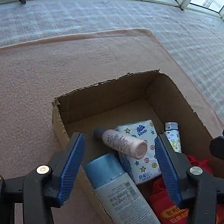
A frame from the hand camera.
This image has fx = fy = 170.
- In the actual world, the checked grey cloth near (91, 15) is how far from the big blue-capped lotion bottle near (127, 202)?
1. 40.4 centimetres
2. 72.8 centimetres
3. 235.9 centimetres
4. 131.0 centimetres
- 1
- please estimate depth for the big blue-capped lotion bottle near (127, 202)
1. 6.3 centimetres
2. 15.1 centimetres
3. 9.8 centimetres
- 2
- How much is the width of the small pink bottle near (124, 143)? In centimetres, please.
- 2.3 centimetres
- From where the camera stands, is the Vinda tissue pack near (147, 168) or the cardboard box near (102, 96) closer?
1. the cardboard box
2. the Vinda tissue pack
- 2
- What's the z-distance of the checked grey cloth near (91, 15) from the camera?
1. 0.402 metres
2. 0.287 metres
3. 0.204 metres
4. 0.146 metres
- 1
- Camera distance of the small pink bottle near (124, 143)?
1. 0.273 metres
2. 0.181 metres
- 2
